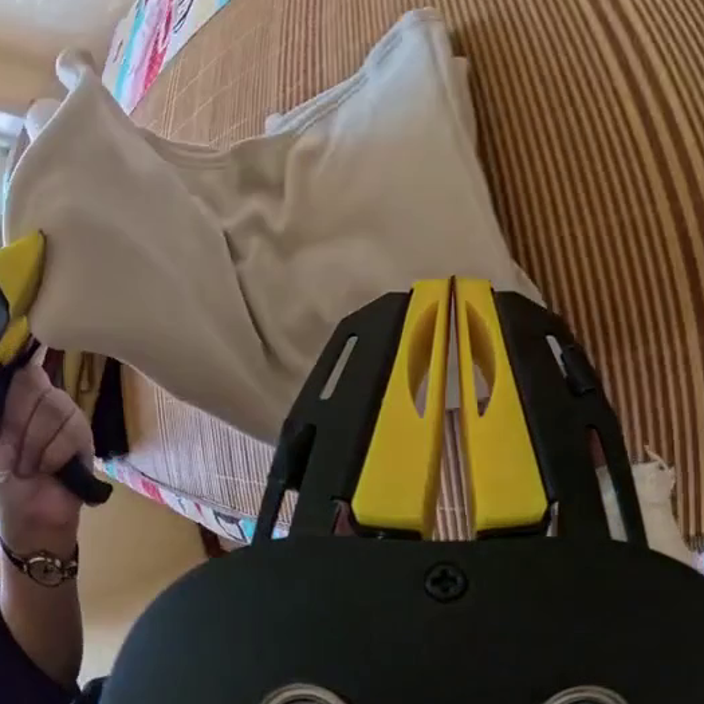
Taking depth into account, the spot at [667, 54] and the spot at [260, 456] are 0.512 m apart.
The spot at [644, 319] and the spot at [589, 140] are 0.131 m apart.
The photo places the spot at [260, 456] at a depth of 0.396 m.
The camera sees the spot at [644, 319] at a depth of 0.184 m.
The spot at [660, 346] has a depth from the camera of 0.179 m.
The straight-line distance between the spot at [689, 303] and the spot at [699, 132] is 0.119 m.
